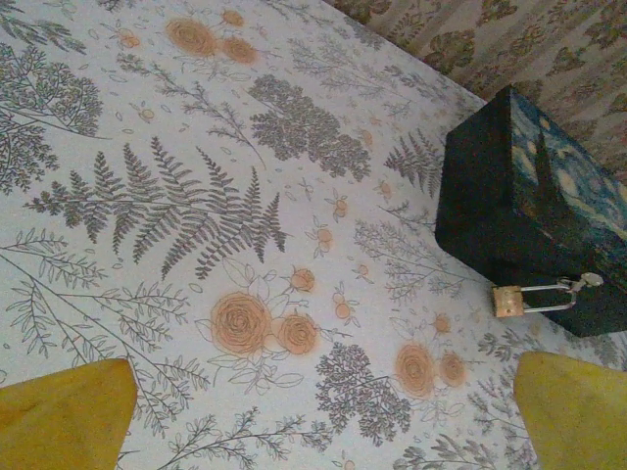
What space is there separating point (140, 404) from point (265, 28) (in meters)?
0.338

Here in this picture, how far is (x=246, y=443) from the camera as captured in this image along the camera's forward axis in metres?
0.220

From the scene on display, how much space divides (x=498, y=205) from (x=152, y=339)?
277mm

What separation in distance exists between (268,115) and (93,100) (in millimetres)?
132

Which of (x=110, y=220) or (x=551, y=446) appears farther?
(x=110, y=220)

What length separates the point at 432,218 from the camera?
385 mm

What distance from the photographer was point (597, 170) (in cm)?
43.0

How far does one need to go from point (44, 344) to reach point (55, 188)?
8.9 cm

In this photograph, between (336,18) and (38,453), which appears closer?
(38,453)

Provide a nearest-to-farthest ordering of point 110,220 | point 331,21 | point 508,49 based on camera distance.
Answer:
point 110,220, point 331,21, point 508,49

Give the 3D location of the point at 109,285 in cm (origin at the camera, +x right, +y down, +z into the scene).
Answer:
(-11.8, 2.8, 21.5)

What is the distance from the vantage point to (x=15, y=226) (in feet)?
0.666

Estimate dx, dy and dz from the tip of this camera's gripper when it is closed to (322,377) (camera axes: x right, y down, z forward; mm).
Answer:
(2, 62, 166)

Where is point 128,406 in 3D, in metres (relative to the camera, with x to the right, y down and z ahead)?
(-0.046, 0.042, 0.093)

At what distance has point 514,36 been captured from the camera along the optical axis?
481 millimetres

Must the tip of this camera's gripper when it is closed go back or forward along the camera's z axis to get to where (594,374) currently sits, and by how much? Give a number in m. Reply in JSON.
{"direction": "back", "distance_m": 0.017}

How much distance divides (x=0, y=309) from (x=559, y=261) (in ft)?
1.325

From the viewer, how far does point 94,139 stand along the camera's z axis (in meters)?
0.242

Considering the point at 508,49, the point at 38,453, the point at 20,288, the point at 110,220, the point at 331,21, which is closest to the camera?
the point at 38,453

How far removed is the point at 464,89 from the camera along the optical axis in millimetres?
533

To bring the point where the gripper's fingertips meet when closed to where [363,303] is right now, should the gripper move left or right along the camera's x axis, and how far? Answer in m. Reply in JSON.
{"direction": "right", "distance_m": 0.035}

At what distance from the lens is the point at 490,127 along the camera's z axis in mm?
386

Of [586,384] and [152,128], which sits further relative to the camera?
[152,128]

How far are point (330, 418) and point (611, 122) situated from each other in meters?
0.652

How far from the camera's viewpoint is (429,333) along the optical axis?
12.76 inches

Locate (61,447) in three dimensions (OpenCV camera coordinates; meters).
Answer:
(-0.047, 0.039, 0.070)

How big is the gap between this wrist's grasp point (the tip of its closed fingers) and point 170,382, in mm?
153
